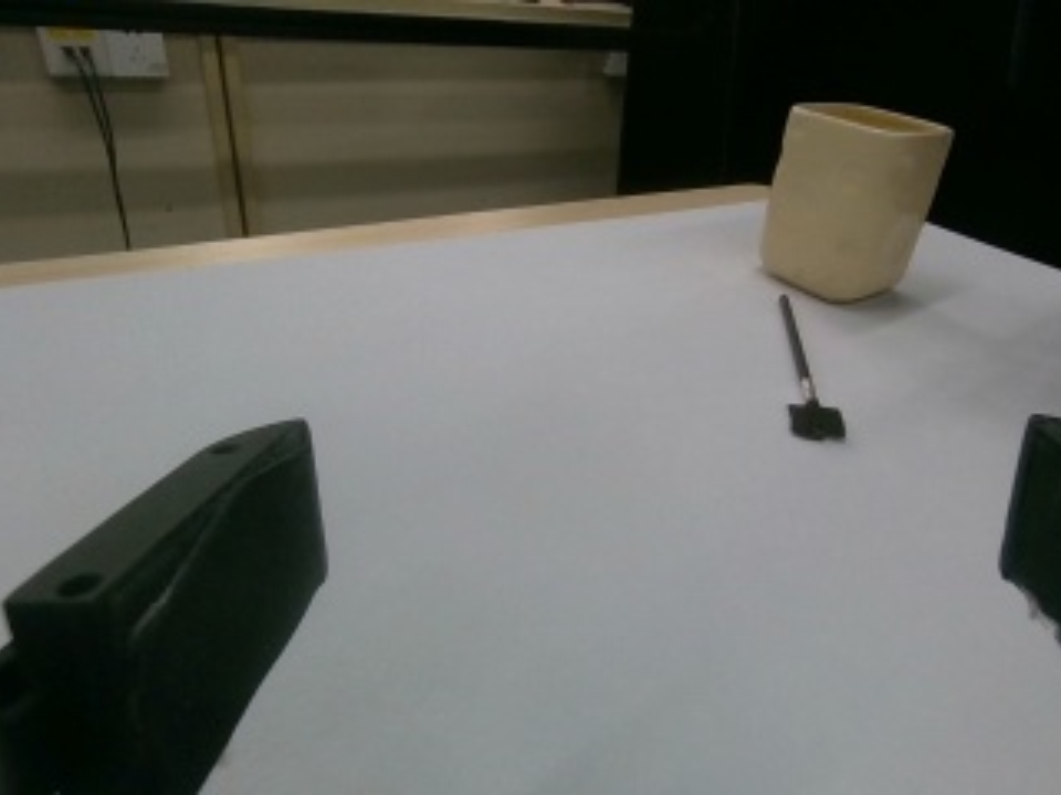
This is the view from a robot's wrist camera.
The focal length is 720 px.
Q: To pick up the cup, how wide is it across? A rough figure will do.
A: 4 in.
